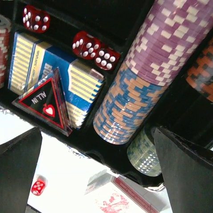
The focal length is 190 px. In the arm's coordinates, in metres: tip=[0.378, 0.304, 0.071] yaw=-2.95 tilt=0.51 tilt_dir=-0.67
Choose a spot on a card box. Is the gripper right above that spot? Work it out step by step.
Card box: at (50, 66)
Spot straight below the gripper: (104, 118)
Error right in the image ≈ -0.056 m
Error up in the image ≈ 0.036 m
Image right, in the arm's axes = (cos(yaw), sin(yaw)) = (cos(-2.95), sin(-2.95)) = (-0.982, -0.190)
Image up, in the arm's axes = (-sin(yaw), cos(yaw)) = (0.190, -0.982)
Move = error right × image right + error up × image up = -0.056 × (-0.982, -0.190) + 0.036 × (0.190, -0.982) = (0.062, -0.025) m
Goal = tip + move = (0.378, 0.304) + (0.062, -0.025) = (0.440, 0.279) m
Distance to move = √(0.062² + (-0.025)²) = 0.067 m
Lined up (within 0.02 m)? 0.067 ≥ 0.02, so no
